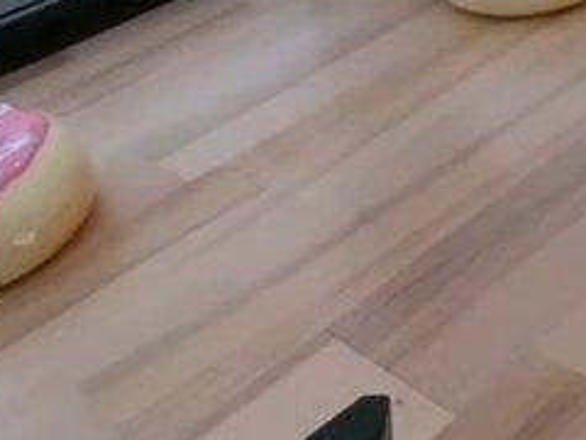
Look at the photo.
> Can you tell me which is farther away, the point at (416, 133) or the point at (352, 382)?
The point at (416, 133)
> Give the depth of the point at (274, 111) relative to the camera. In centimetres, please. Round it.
30 cm
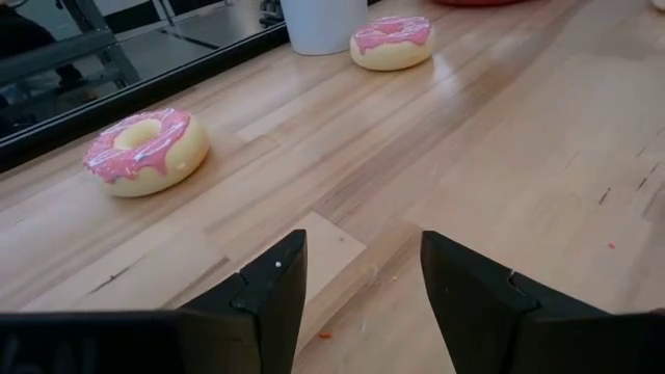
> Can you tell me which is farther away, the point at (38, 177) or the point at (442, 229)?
The point at (38, 177)
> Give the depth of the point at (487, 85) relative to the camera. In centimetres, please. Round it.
27 cm
